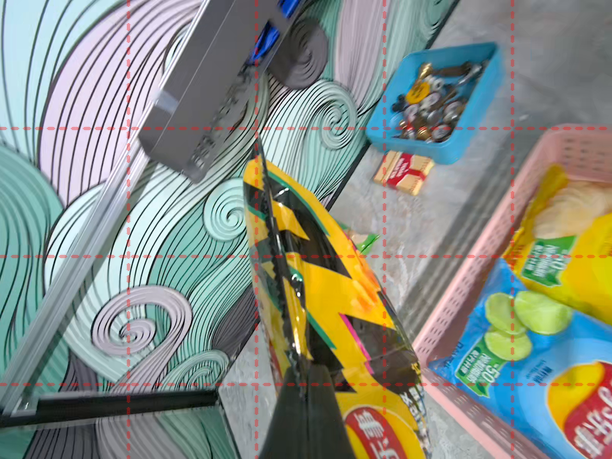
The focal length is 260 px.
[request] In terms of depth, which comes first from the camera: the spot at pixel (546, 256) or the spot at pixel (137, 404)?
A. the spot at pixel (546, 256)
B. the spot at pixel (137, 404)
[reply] A. the spot at pixel (546, 256)
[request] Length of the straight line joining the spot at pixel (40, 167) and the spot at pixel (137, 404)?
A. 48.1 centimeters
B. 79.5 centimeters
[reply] A. 48.1 centimeters
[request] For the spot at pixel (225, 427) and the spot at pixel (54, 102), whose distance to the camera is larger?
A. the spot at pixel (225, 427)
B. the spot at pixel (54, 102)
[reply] A. the spot at pixel (225, 427)
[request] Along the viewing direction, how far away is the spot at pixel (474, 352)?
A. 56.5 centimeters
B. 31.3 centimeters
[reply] B. 31.3 centimeters
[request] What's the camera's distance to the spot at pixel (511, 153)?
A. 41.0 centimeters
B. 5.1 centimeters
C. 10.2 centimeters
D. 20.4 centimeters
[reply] A. 41.0 centimeters
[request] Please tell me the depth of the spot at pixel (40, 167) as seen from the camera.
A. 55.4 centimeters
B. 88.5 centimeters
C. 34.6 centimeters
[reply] C. 34.6 centimeters
